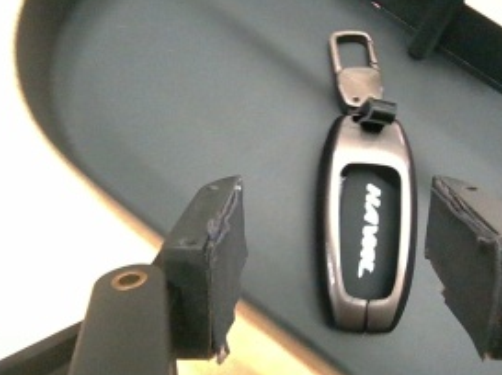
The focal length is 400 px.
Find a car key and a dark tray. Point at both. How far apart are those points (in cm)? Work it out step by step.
Car key: pixel (366, 179), depth ≈ 16.6 cm
Dark tray: pixel (177, 78), depth ≈ 18.6 cm
Offset in the image plane ≈ 9.7 cm
Depth offset = 18.6 − 16.6 = 2.0 cm
Straight-line distance = √(offset in the image plane² + depth offset²) = √(9.7² + 2.0²) = 9.9 cm
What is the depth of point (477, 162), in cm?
18.6
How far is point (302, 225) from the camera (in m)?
0.173
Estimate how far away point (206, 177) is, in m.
0.175
